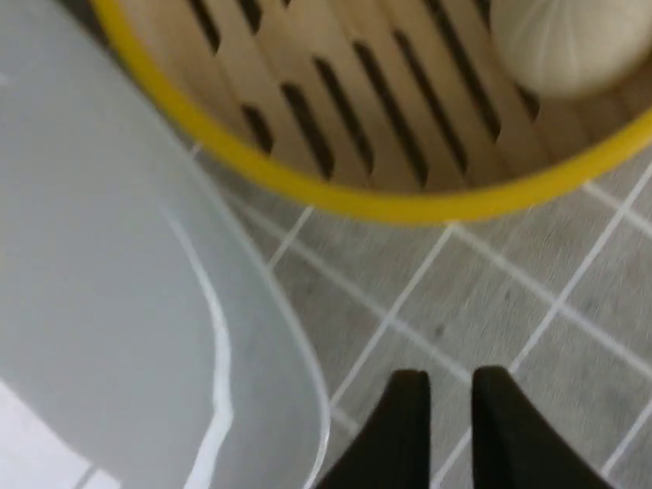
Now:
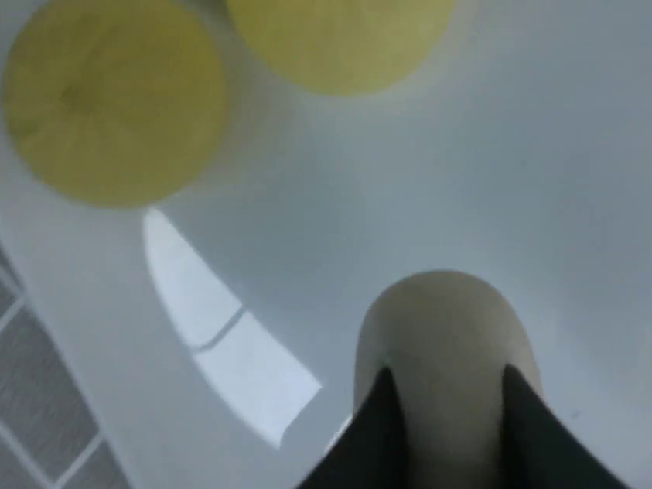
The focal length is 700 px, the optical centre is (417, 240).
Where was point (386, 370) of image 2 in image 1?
on the gripper
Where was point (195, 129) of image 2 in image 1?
out of view
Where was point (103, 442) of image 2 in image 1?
out of view
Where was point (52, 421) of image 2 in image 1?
out of view
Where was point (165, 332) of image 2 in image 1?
out of view
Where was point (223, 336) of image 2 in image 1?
out of view
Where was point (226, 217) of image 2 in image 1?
out of view
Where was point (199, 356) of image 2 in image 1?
out of view
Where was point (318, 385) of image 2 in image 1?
out of view
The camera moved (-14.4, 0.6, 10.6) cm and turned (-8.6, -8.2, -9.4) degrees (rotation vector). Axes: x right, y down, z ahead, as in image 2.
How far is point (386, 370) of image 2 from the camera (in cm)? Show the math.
Same point in image 1: it moves with the camera, so can't triangulate
Depth by eye ≈ 11.0 cm
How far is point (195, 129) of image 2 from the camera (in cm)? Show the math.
Same point in image 1: out of view, so can't triangulate
Depth by eye ≈ 18.2 cm
